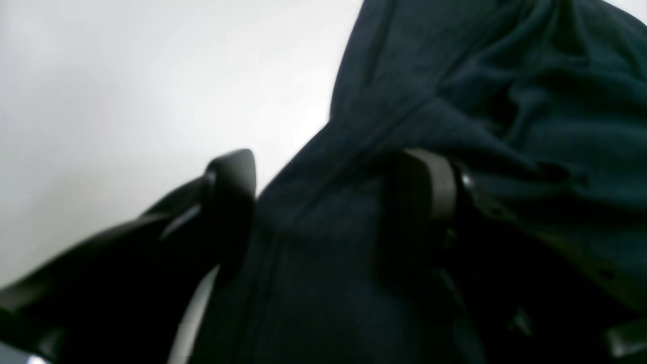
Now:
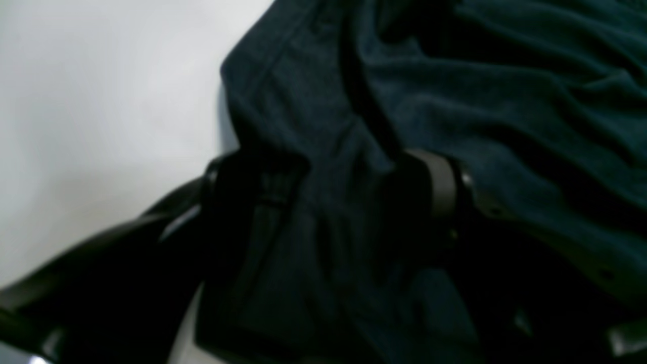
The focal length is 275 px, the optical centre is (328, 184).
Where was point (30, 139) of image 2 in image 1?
out of view
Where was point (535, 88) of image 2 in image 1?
out of view
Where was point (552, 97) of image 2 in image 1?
out of view
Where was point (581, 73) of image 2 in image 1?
out of view
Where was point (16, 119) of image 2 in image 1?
out of view
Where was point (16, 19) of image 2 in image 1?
out of view
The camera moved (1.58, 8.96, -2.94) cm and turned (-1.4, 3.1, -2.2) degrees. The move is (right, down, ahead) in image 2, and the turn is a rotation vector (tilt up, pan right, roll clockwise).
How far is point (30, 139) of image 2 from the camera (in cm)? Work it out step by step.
In image 1: out of view, so can't triangulate
Estimated depth ≈ 10.0 cm
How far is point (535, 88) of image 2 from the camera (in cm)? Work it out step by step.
In image 1: out of view, so can't triangulate
Estimated depth ≈ 13.1 cm
